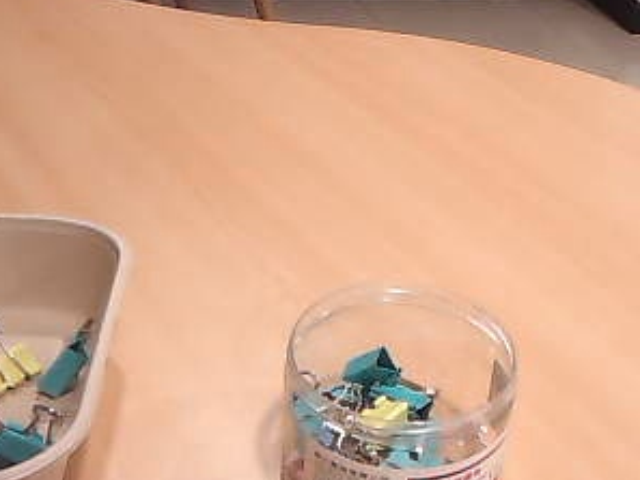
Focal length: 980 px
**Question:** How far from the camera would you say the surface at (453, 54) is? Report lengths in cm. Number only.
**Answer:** 89

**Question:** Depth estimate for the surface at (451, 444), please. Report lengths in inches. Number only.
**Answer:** 15

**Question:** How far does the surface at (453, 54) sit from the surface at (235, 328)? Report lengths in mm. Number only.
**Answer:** 454

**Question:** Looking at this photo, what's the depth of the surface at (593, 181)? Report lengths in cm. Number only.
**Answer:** 69

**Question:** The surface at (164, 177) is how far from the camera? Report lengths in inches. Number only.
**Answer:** 26

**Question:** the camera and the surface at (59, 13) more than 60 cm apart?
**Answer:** Yes

